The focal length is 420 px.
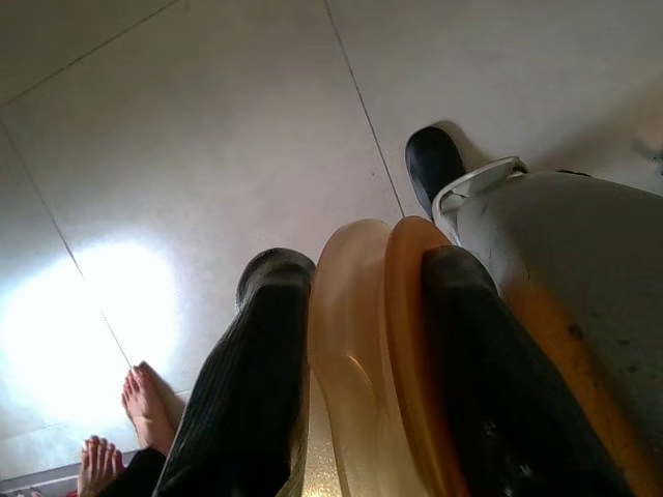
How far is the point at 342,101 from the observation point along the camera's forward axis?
22.20 inches

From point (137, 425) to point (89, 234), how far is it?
0.388 m

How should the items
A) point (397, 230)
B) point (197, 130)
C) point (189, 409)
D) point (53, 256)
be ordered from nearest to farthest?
point (189, 409), point (397, 230), point (197, 130), point (53, 256)

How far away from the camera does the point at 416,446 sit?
0.203ft

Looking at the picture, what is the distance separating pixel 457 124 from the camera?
0.546 meters

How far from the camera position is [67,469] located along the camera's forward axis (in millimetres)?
884

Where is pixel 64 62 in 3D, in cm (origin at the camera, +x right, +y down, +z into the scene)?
(-41.1, -28.7, 63.0)

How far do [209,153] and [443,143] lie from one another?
337 millimetres

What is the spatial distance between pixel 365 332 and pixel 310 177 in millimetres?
539

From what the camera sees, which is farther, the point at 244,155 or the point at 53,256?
the point at 53,256

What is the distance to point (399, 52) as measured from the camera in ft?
1.754

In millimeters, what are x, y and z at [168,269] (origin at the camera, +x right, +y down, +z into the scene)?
(-275, 33, 691)

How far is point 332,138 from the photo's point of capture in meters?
0.578

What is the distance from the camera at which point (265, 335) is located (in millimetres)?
63

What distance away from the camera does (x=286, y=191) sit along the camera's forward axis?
612mm

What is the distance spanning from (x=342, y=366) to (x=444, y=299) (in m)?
0.021

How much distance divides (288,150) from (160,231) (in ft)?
0.844

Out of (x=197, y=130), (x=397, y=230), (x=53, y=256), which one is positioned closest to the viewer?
(x=397, y=230)

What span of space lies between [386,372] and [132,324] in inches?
30.36

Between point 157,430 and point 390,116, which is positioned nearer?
point 390,116

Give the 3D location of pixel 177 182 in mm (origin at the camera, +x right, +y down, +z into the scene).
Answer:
(-242, -104, 645)

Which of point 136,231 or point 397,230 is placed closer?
point 397,230

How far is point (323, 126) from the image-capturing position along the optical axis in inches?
22.69
